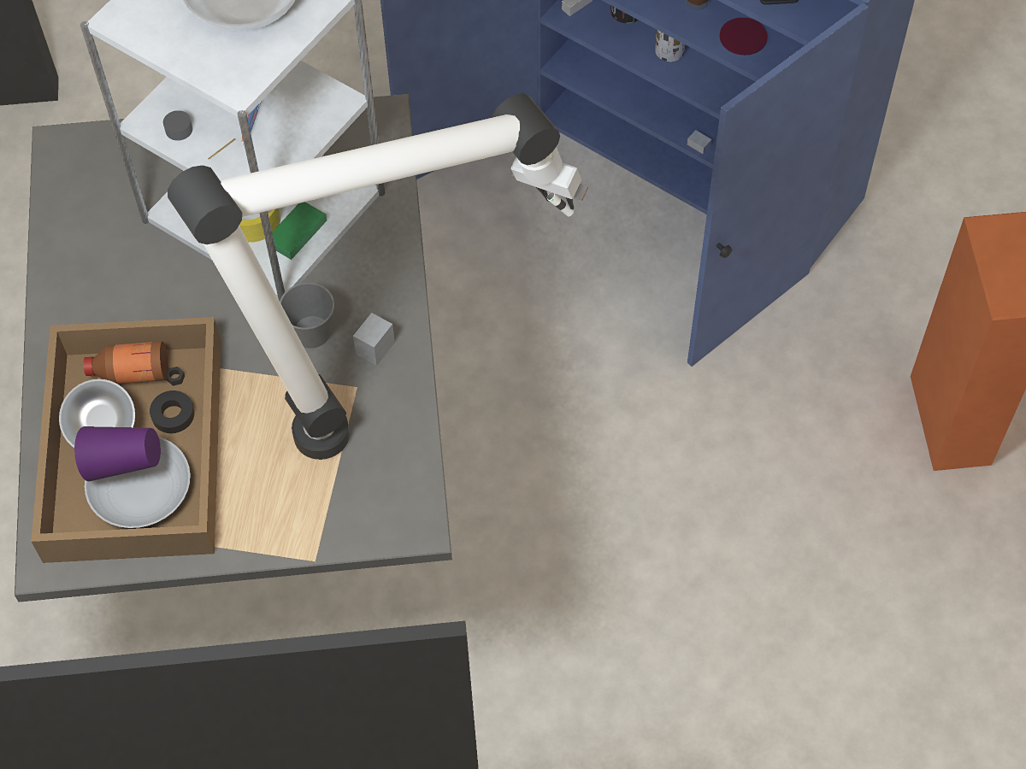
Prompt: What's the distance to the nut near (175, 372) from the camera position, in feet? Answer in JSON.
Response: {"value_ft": 9.7}

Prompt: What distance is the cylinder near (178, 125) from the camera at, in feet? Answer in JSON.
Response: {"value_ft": 9.5}

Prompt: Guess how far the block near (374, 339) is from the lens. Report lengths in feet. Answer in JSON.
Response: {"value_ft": 9.6}

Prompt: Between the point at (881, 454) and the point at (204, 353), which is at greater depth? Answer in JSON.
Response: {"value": "point at (881, 454)"}

